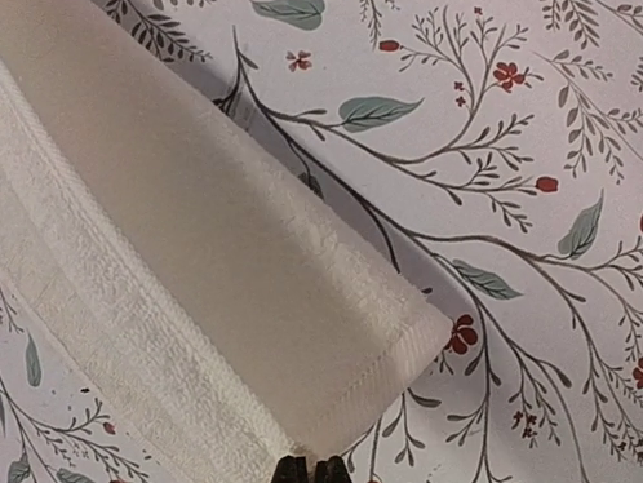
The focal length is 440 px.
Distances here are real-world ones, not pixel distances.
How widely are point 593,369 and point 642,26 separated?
0.531ft

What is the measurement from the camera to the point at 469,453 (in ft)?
0.50

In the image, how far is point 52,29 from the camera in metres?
0.17

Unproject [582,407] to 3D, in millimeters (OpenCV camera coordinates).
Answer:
(107, 66, 148)

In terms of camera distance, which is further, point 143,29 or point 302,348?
point 143,29

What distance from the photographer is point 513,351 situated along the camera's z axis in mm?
154

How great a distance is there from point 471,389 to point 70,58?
8.55 inches

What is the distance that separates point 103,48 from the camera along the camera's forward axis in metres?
0.17

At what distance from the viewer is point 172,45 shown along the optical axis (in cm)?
17.9

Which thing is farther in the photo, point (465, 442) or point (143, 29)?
point (143, 29)

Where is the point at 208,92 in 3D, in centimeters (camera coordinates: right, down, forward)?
(-4.7, -6.3, 17.5)

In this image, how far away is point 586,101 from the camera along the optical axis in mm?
158

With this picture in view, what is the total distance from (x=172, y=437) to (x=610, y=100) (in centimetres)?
23.3

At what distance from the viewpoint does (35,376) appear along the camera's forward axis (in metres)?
0.17

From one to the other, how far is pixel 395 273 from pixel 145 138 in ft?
0.35

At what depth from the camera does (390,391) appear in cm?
14.4

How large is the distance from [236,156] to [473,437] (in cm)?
14.1

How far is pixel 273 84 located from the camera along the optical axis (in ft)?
0.56

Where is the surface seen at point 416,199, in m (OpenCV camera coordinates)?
(0.036, -0.016, 0.162)

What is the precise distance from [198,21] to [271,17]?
35 mm
